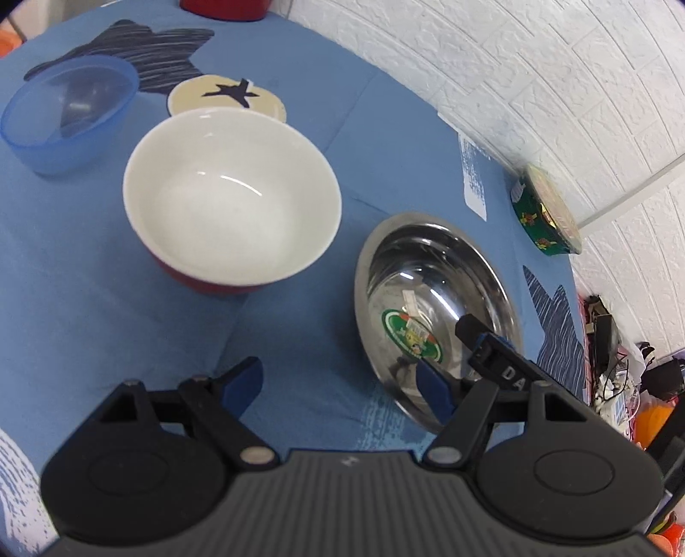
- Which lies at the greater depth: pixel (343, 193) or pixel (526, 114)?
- Looks like pixel (526, 114).
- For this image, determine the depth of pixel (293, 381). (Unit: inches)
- Maybe 7 inches.
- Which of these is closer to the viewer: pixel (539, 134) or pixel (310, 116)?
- It looks like pixel (310, 116) is nearer.
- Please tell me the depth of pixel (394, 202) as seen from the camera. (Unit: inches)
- Close to 11 inches.
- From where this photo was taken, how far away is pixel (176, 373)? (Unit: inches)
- I'd estimate 5 inches.
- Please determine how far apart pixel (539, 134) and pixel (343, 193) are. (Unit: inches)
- It's about 16 inches.
